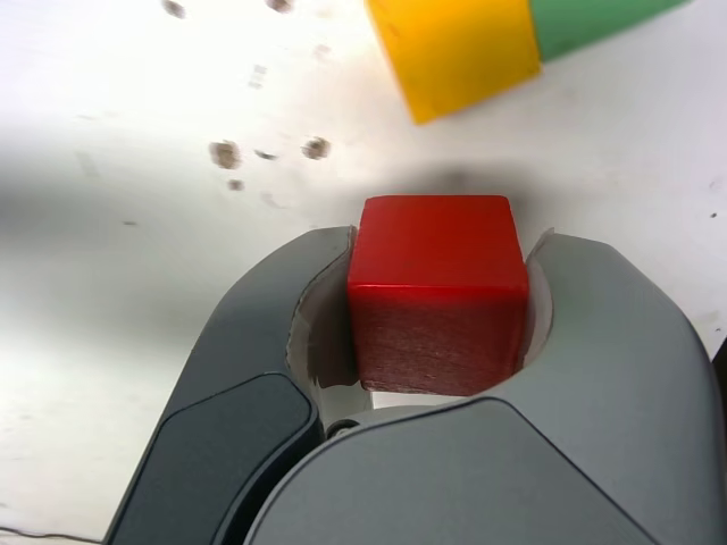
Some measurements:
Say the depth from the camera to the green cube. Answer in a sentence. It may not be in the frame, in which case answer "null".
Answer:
I'd estimate 0.119 meters.
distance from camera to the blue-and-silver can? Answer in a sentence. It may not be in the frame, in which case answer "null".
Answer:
null
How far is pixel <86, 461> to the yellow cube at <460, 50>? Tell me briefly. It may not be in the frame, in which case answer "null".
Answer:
Estimated: 0.406 meters.
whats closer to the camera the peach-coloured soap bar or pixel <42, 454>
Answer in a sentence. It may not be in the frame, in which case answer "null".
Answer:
null
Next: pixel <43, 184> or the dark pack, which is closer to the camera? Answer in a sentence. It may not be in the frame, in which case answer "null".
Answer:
null
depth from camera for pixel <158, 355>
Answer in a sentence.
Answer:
It's about 0.274 meters away.
